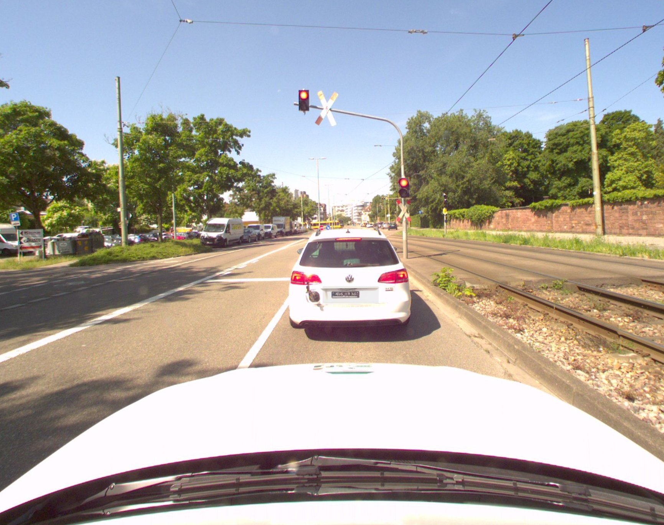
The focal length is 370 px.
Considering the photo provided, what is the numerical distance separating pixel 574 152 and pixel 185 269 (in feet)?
270

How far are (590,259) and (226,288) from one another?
34.8 ft

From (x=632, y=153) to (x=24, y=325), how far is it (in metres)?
88.2

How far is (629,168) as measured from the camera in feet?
213

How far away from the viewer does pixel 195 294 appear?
8.63 meters

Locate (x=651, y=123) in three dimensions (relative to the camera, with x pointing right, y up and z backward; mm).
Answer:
(57487, 24604, -63597)

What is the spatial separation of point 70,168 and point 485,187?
150 ft

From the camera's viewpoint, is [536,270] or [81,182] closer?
[536,270]

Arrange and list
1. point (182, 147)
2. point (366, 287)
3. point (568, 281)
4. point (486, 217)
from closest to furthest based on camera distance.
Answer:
point (366, 287), point (568, 281), point (182, 147), point (486, 217)

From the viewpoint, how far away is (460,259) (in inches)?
508

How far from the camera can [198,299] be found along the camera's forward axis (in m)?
7.89

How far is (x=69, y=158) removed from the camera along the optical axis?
74.5 ft

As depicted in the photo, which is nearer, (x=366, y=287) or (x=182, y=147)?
(x=366, y=287)

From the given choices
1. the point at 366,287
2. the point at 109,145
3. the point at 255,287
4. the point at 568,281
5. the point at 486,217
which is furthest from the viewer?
the point at 486,217

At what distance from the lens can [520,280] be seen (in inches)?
319

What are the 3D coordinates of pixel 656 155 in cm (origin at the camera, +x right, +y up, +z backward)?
(6017, 1962, -6623)

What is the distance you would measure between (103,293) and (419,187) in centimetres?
5781

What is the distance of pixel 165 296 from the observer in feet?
27.5

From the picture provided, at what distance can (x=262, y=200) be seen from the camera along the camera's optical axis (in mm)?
54030

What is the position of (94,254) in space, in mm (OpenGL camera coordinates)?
(-15676, 620, -24900)

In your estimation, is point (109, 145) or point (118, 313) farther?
point (109, 145)

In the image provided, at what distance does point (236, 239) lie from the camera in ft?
111

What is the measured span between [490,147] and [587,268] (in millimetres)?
47014
